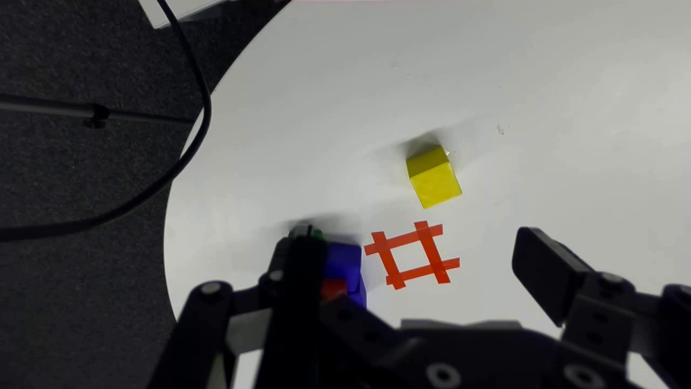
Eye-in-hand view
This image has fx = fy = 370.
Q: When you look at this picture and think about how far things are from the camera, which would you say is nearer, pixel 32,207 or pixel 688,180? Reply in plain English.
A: I'd say pixel 688,180.
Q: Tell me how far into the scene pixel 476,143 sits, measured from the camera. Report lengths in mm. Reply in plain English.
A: It's about 466mm away.
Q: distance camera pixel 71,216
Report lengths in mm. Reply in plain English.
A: About 1481mm.
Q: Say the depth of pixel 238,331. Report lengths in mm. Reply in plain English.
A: 107mm from the camera.
